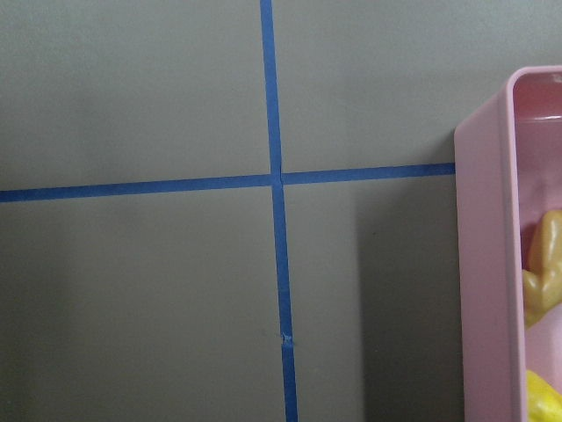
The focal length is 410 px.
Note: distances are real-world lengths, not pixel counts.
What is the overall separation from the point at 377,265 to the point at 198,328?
0.517 ft

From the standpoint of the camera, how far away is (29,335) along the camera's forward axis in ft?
1.12

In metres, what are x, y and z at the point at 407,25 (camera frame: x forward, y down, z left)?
(0.340, -0.157, -0.105)

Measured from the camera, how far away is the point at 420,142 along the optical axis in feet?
1.11

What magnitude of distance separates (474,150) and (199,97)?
0.22m

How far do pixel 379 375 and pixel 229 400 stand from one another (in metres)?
0.13

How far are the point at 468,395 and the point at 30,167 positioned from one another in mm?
404

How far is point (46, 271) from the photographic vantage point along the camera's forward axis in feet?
1.12

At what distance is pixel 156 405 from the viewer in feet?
1.12

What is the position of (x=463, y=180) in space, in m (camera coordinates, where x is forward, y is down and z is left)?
(0.317, -0.025, -0.141)

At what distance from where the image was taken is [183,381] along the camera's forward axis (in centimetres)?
34.0

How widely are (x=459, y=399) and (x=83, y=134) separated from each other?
382 mm

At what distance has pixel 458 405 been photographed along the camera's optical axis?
336 millimetres

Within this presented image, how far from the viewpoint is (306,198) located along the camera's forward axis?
0.34 m

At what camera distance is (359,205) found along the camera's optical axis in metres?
0.34

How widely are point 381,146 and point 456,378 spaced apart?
20.1 cm

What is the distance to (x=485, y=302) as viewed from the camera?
0.28 metres

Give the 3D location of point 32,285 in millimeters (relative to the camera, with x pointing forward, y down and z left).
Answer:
(343, 60, 210)
